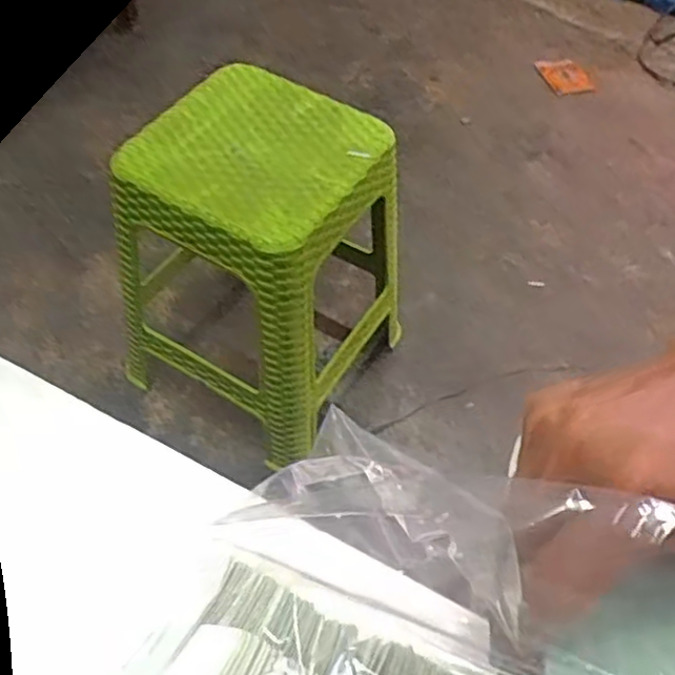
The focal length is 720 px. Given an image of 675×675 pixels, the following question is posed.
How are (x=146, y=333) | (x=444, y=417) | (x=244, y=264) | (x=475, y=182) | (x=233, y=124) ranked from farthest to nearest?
(x=475, y=182) > (x=444, y=417) > (x=146, y=333) > (x=233, y=124) > (x=244, y=264)

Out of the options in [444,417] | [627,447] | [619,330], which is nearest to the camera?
[627,447]

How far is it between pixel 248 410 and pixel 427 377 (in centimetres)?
33.7

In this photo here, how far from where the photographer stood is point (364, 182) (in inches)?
35.68

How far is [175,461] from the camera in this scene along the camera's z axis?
0.445 metres

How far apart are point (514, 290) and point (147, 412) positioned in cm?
70.5

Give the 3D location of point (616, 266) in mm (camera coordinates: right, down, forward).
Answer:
(546, -139, 1407)

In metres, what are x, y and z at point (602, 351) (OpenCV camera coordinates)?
(0.496, 0.027, 1.346)

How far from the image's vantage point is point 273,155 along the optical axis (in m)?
0.933

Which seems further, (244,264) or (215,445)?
(215,445)

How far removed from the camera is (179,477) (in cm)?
44.1

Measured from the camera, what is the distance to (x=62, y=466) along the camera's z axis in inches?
17.44

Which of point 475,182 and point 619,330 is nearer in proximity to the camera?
point 619,330

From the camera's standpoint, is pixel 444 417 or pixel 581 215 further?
pixel 581 215

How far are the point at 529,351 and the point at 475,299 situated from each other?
0.460 ft

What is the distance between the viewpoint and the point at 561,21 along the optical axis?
6.343 feet

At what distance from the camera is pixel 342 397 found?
1193 millimetres

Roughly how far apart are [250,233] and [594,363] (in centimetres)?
77.9

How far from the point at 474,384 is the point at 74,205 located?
937mm

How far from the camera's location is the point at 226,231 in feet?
2.803

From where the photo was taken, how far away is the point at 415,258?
1.395m

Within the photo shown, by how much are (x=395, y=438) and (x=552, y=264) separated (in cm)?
48.9

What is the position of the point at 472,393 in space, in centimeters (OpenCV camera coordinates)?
(23.5, 9.8, 125.3)
